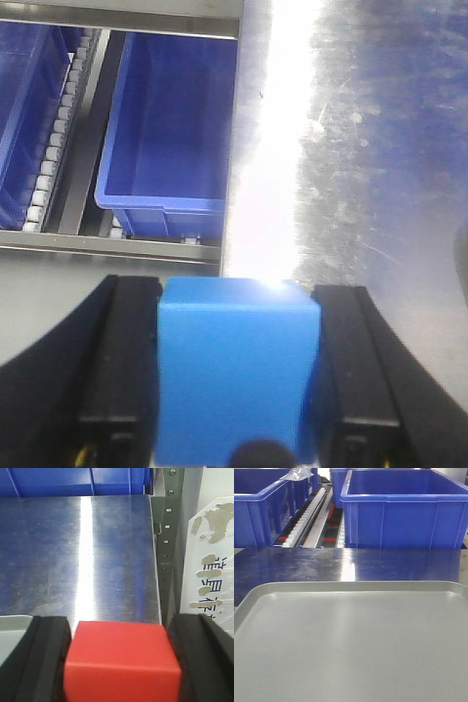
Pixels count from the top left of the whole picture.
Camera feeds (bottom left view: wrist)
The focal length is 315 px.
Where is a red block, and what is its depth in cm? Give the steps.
Pixel: (120, 667)
Edge pixels: (64, 667), (180, 667)
Size in the image = 180 - 64 = 116 px
True size ~ 3.2 cm
Distance from the camera = focal length * true size / size in the image = 315 * 3.2 / 116 = 8.7 cm
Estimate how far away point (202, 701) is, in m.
0.075
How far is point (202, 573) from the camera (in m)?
0.960
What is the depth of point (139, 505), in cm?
53.4
